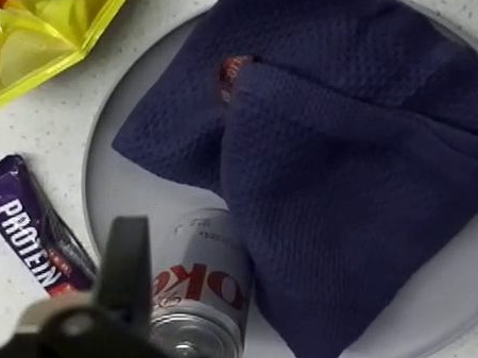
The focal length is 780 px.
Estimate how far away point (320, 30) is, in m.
0.404
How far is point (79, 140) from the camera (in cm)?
46.6
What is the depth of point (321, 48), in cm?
40.2
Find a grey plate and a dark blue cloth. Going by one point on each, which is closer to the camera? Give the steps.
Grey plate: at (440, 304), depth ~ 48.2 cm
Dark blue cloth: at (359, 147), depth ~ 41.0 cm
Compare the depths: 41.0 < 48.2
Answer: dark blue cloth
